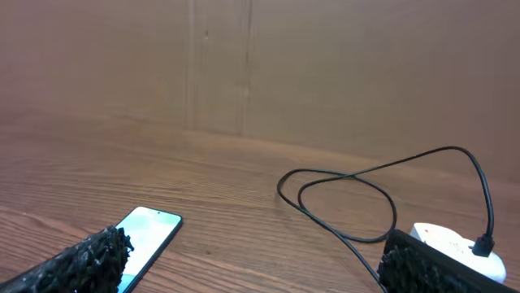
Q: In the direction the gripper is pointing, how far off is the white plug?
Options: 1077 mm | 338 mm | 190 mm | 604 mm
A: 190 mm
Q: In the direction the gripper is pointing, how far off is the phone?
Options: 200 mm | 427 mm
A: 200 mm
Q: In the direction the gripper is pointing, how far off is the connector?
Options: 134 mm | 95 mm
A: 134 mm
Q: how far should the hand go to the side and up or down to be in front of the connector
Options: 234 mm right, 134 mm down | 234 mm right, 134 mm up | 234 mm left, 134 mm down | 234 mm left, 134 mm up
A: 234 mm right, 134 mm down
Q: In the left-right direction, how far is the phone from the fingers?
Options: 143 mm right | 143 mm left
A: 143 mm left
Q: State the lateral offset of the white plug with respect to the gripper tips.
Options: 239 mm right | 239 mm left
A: 239 mm right
